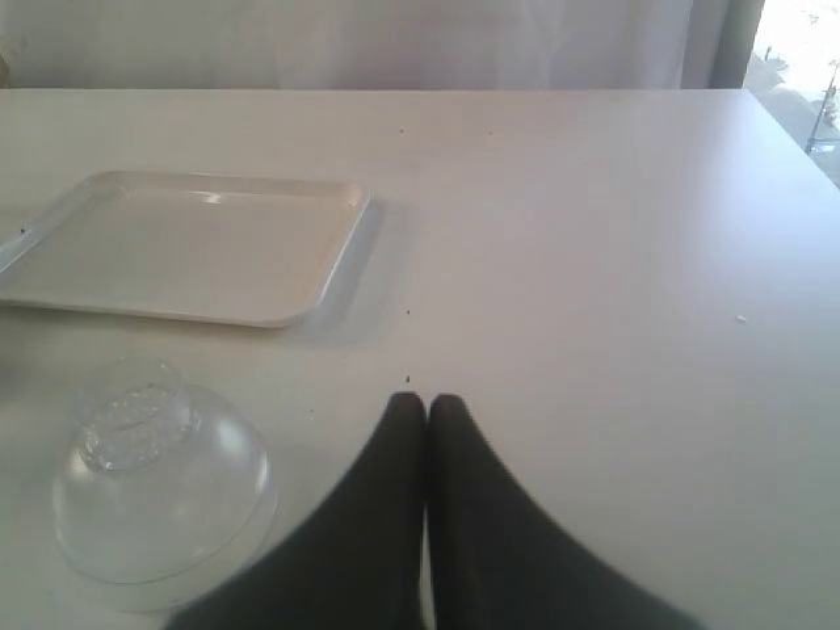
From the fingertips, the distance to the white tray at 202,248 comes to 37.6 cm.
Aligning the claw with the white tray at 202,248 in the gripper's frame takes 15.0 cm left and 6.2 cm down.
